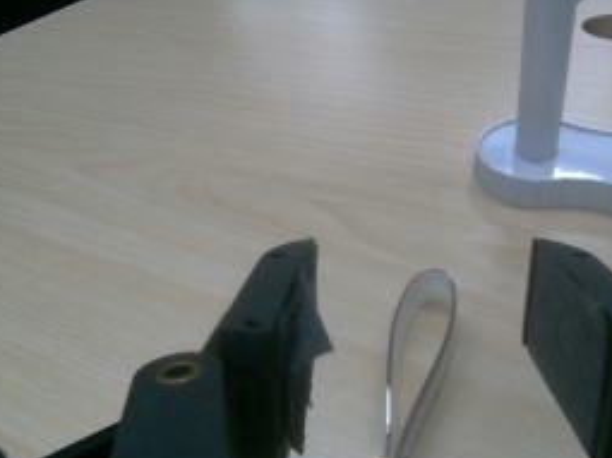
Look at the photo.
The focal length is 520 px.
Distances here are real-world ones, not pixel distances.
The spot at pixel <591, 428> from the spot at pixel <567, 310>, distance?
About 1.9 cm.
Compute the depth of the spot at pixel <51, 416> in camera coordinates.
Around 19.9 cm.
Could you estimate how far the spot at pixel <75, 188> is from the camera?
About 31.4 cm from the camera.
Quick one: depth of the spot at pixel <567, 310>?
The depth is 8.1 cm.
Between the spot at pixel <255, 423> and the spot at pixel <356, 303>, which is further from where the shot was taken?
The spot at pixel <356, 303> is more distant.
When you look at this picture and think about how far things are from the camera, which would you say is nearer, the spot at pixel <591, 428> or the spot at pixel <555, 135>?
Looks like the spot at pixel <591, 428>.
